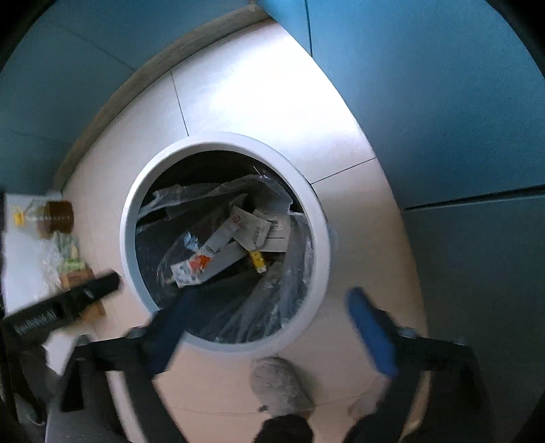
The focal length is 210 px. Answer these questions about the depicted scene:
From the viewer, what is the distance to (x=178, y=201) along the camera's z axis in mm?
246

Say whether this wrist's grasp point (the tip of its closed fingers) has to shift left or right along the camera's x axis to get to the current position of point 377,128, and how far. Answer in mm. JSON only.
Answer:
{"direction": "right", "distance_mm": 157}

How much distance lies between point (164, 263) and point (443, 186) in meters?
0.359

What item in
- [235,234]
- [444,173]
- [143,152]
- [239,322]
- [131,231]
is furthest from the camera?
[143,152]

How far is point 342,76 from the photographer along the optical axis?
10.19 inches

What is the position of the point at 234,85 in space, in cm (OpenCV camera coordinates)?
(-9.2, -37.4, 43.4)

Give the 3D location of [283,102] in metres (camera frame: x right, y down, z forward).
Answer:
(0.028, -0.295, 0.413)

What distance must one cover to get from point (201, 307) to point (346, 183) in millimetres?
346

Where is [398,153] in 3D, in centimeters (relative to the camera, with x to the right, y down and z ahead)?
(17.4, -10.7, 23.3)

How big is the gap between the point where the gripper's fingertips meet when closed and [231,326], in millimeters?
160

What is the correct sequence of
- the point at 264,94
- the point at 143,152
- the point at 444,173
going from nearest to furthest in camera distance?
the point at 444,173 → the point at 264,94 → the point at 143,152

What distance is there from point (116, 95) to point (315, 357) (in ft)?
3.300

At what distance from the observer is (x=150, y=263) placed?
0.805 ft

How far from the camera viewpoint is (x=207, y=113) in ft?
1.491

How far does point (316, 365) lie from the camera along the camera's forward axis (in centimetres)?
42.5

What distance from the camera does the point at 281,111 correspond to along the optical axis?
415mm

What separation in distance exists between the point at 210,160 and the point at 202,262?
0.475 feet

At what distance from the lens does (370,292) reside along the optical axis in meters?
0.396

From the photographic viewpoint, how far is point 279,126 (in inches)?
16.47

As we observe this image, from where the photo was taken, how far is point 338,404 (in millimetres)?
416

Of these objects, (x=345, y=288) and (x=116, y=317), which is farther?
(x=116, y=317)

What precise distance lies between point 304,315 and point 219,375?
506mm

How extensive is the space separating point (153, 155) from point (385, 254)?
2.085 ft

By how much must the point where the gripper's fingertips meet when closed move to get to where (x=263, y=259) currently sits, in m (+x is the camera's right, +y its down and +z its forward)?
(-0.015, 0.014, 0.251)

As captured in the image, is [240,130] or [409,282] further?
[240,130]

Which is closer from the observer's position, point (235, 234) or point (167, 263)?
point (167, 263)

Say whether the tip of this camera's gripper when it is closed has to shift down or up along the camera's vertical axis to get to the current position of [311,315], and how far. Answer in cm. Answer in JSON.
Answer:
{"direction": "down", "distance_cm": 3.1}
